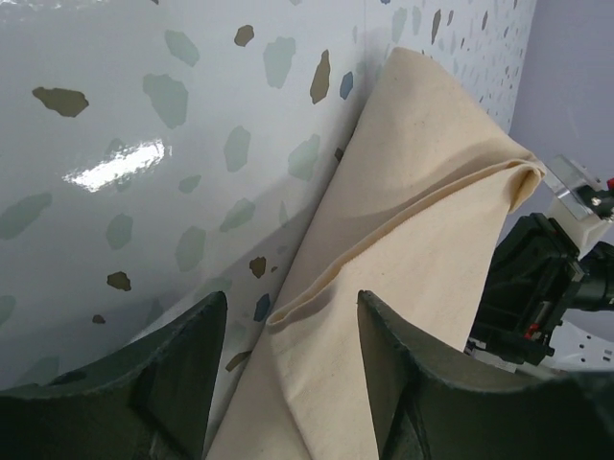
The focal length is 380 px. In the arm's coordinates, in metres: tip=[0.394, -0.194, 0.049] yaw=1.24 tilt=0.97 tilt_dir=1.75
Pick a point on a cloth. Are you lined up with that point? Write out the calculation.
Cloth: pixel (429, 179)
Where the gripper would land, going straight down: (227, 265)
Offset right in the picture ~ 0.098 m
Offset up in the picture ~ 0.027 m
Picture right, in the arm's axes = (cos(yaw), sin(yaw)) = (cos(1.24), sin(1.24)) = (0.325, 0.946)
Picture up, in the arm's axes = (-sin(yaw), cos(yaw)) = (-0.946, 0.325)
Move = offset right * picture right + offset up * picture up = 0.098 * (0.325, 0.946) + 0.027 * (-0.946, 0.325) = (0.006, 0.101) m
New position = tip + move = (0.394, -0.194) + (0.006, 0.101) = (0.400, -0.093) m
Distance to move = sqrt(0.006**2 + 0.101**2) = 0.101 m
Lined up (within 0.02 m)? 0.101 >= 0.02, so no
